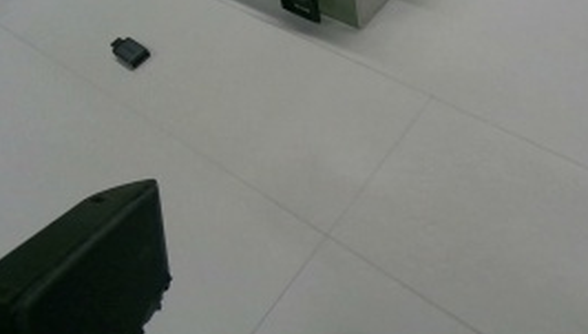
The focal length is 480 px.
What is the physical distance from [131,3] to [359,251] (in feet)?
0.778

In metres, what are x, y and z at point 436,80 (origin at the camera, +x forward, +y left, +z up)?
(0.252, -0.077, 0.046)

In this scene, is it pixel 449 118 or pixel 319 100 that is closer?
pixel 449 118

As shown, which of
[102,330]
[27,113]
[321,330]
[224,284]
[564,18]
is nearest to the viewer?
[102,330]

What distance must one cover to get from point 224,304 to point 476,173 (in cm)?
13.1

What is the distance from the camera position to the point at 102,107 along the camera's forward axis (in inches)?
11.71

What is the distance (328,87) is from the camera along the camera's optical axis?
266 mm

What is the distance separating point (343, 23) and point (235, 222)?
0.134 m

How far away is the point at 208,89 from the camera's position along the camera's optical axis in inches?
11.23

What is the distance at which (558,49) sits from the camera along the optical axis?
0.798 ft

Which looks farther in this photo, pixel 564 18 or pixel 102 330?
pixel 564 18

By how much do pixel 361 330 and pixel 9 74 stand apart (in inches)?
10.88

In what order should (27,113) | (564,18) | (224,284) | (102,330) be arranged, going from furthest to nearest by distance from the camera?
1. (27,113)
2. (564,18)
3. (224,284)
4. (102,330)

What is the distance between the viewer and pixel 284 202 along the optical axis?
0.778 feet

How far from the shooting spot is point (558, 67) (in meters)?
0.238

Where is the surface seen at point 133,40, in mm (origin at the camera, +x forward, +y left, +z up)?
(310, 97, 77)

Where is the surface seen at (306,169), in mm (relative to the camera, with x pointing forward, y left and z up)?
(244, -7, -1)

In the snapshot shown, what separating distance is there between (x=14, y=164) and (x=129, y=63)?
85 millimetres

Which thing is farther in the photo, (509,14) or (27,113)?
(27,113)

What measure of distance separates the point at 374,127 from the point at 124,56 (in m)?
0.161

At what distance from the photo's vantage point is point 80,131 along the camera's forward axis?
11.47 inches

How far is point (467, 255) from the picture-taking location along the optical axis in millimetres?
202

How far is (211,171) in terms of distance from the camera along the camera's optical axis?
0.257 metres
